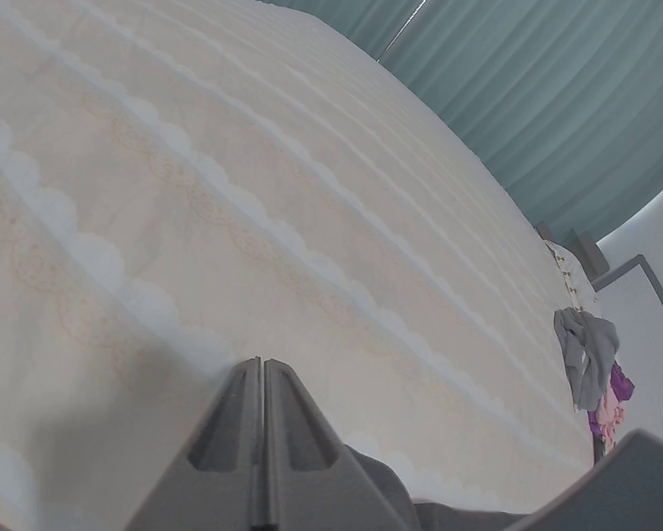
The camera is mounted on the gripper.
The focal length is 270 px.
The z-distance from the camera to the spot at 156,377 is 7.7 centimeters.
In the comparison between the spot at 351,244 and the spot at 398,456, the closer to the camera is the spot at 398,456.
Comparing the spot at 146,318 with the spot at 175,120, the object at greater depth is the spot at 175,120.
